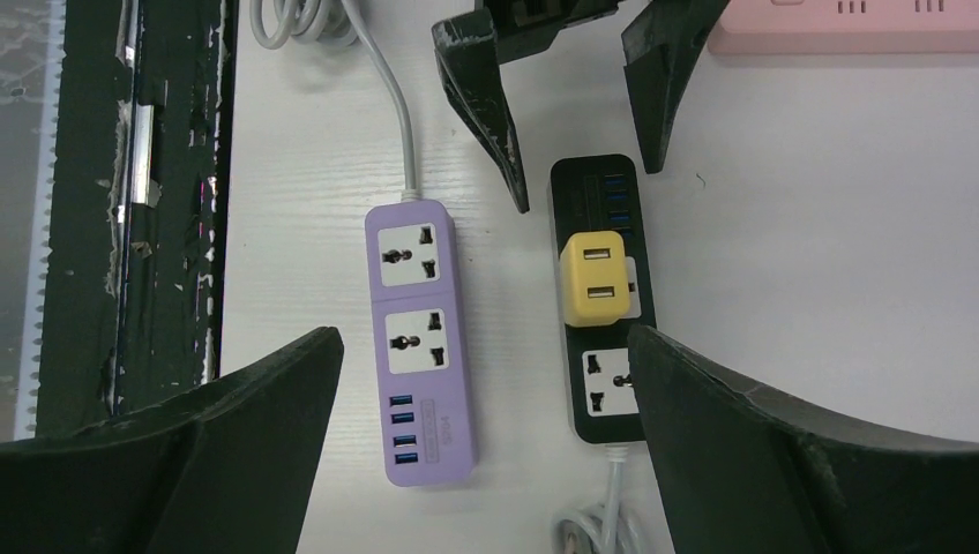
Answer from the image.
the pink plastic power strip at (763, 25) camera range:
11.4 inches.
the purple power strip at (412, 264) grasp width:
2.0 inches.
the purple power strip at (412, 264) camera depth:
11.2 inches.
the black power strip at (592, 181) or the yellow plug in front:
The yellow plug.
